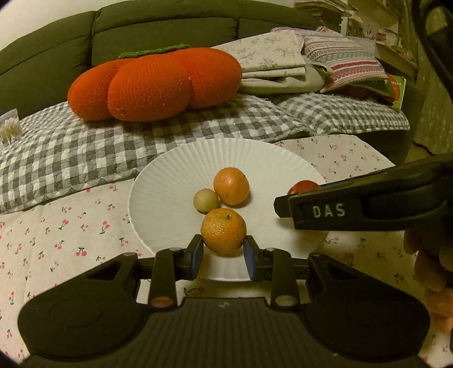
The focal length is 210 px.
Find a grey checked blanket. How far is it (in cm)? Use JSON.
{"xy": [62, 155], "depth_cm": 25.0}
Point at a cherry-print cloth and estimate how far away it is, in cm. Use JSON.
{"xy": [49, 243], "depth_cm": 18.7}
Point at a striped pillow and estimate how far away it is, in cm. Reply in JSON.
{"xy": [353, 65], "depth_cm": 46.1}
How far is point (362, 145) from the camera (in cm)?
35.2
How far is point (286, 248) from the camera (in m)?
0.168
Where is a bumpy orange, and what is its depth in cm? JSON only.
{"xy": [224, 229], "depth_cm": 14.2}
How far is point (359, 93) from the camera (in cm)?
54.8
